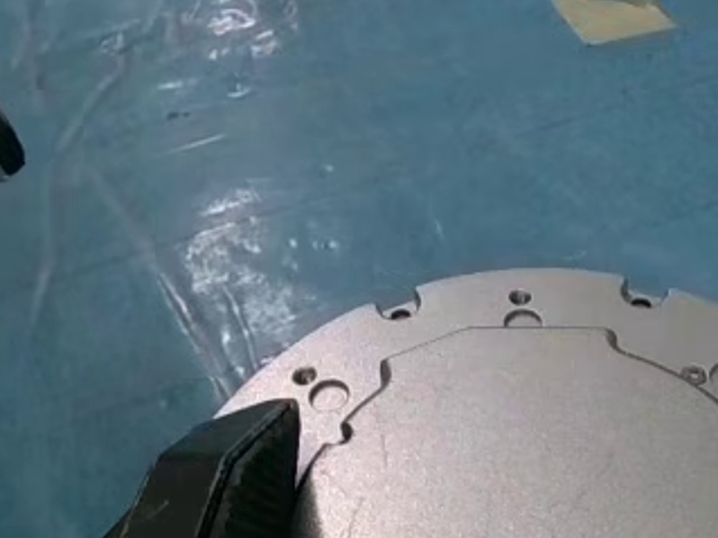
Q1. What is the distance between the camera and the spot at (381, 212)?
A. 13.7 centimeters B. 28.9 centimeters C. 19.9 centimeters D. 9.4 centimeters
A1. C.

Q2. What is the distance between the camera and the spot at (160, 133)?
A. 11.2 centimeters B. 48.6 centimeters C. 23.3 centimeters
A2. C.

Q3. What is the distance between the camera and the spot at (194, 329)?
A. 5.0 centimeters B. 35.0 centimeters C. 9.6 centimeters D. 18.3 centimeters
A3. D.

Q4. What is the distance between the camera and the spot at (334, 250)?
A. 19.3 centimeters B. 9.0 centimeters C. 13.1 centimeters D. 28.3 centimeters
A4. A.

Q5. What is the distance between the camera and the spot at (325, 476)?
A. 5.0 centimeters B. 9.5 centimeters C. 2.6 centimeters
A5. B.

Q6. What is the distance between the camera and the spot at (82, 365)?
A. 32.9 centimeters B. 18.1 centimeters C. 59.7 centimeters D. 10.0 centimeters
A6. B.

